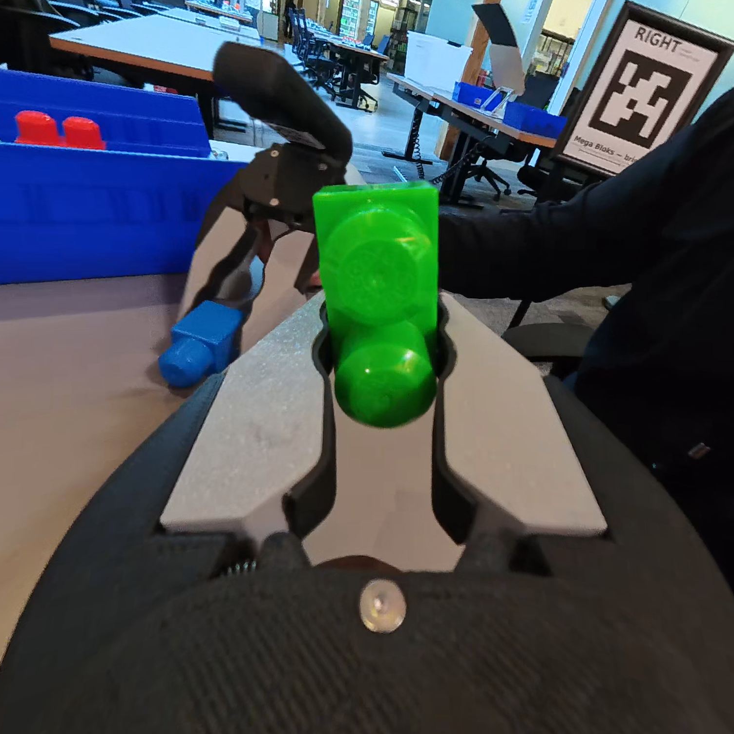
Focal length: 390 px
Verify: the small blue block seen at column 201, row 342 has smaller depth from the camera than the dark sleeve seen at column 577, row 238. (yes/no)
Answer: yes
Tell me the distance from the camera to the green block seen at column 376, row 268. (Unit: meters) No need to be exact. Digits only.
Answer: 0.09
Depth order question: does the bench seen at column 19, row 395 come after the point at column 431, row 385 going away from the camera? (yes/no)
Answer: yes
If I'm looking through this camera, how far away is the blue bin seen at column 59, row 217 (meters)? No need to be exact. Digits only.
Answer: 0.27
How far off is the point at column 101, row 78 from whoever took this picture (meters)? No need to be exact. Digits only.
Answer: 1.92
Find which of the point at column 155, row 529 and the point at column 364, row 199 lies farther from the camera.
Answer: point at column 364, row 199
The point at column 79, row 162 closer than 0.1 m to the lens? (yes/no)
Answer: no
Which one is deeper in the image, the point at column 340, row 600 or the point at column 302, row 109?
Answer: point at column 302, row 109
